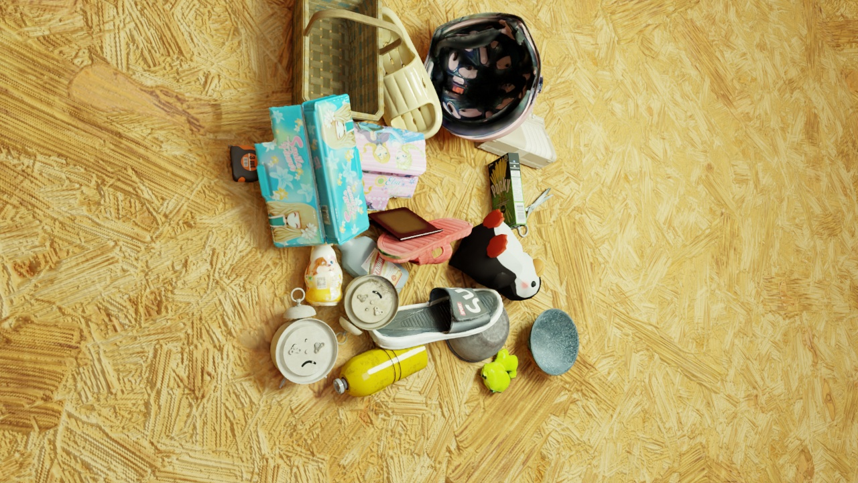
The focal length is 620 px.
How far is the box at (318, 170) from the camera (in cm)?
96.6
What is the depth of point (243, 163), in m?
0.983
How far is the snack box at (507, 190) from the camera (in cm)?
125.9
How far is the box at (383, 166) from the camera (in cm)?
107.5
